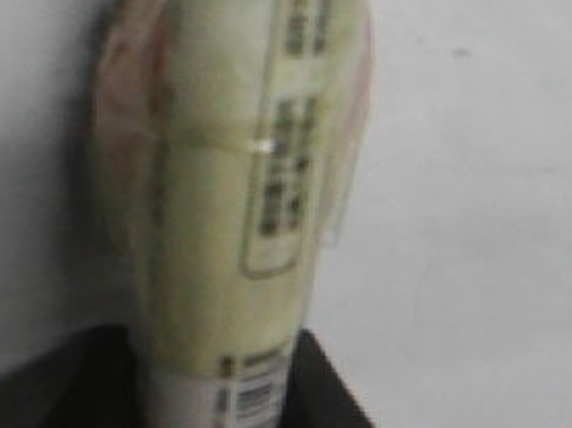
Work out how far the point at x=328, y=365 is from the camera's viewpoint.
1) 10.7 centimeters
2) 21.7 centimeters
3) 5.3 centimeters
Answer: 1
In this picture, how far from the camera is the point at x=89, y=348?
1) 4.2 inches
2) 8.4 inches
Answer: 1
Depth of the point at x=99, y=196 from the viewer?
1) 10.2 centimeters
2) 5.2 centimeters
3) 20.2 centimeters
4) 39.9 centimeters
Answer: 1
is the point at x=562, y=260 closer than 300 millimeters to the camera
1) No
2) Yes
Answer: 2
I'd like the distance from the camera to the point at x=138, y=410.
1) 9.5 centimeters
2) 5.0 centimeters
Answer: 1
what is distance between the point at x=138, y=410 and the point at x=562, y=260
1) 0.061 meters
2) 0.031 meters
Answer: 1
